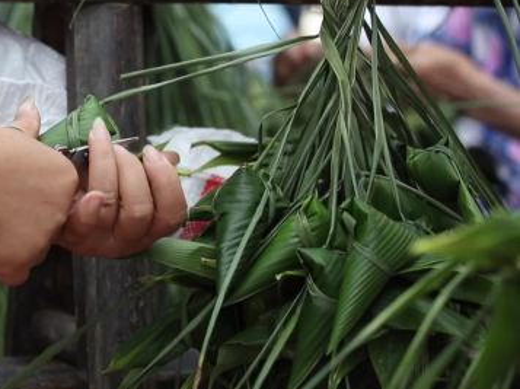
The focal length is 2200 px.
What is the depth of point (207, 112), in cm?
210.0
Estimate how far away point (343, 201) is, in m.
1.370
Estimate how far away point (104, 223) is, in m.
1.331
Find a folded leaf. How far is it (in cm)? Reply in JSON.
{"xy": [369, 265], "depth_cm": 128.3}
